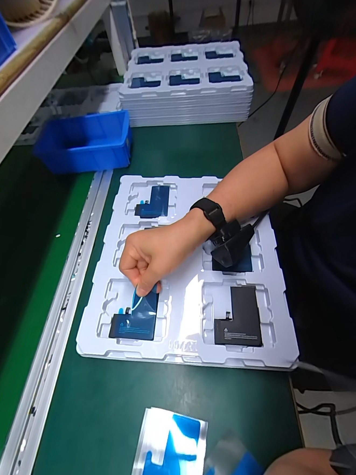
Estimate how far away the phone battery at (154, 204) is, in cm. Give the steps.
Edge pixels: (135, 207), (168, 207)
Physical size ≈ 6.2 cm
Size in pixels = 168 − 135 = 33 px
Focal length ≈ 220 px
Depth = focal length × physical size ÷ size in pixels = 220 × 6.2 ÷ 33 = 41.3 cm
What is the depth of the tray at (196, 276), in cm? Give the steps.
Edge pixels: (76, 335), (296, 336)
Physical size ≈ 36.7 cm
Size in pixels = √((296 − 76)² + (336 − 335)²) = 220 px
Depth = focal length × physical size ÷ size in pixels = 220 × 36.7 ÷ 220 = 36.7 cm
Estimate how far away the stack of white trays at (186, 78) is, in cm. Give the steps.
Edge pixels: (120, 87), (253, 81)
Physical size ≈ 37.1 cm
Size in pixels = √((253 − 120)² + (87 − 81)²) = 133 px
Depth = focal length × physical size ÷ size in pixels = 220 × 37.1 ÷ 133 = 61.4 cm
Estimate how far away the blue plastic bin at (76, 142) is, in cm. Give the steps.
Edge pixels: (33, 150), (131, 138)
Physical size ≈ 23.2 cm
Size in pixels = √((131 − 33)² + (150 − 138)²) = 99 px
Depth = focal length × physical size ÷ size in pixels = 220 × 23.2 ÷ 99 = 51.6 cm
